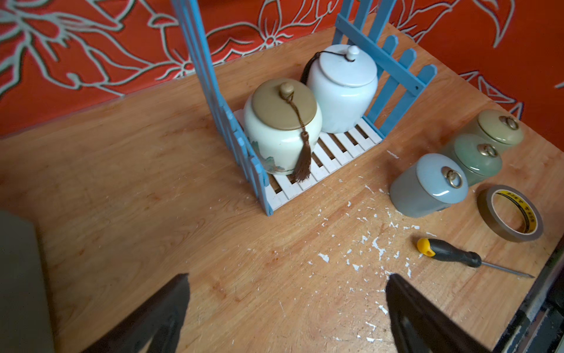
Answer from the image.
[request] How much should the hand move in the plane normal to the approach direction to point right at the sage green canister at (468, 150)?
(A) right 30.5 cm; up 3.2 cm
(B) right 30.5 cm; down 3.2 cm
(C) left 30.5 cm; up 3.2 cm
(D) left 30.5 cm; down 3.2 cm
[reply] B
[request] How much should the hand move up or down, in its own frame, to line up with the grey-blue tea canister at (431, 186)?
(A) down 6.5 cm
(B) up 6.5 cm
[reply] A
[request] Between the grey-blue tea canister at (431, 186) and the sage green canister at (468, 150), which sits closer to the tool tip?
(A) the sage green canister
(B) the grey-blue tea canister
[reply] B
